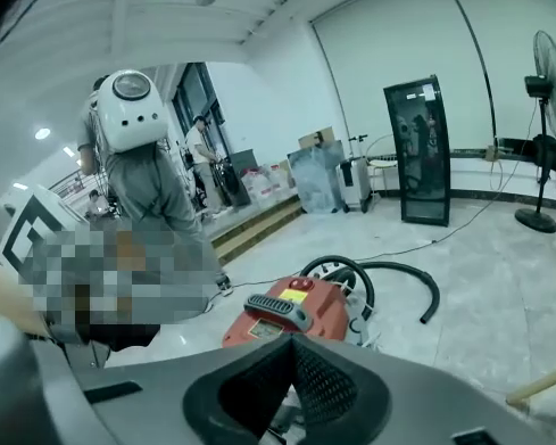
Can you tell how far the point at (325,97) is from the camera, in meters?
Roughly 2.02 meters from the viewpoint.
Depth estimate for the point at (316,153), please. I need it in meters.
Approximately 1.88 meters.
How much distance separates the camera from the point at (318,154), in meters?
About 1.86 meters.
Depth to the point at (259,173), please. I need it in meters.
That's 2.72 meters.
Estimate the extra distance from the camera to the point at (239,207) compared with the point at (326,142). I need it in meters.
Depth difference is 1.05 meters.
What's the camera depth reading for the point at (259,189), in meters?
Maybe 2.58 meters.
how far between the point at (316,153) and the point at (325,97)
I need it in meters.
roughly 0.92 meters
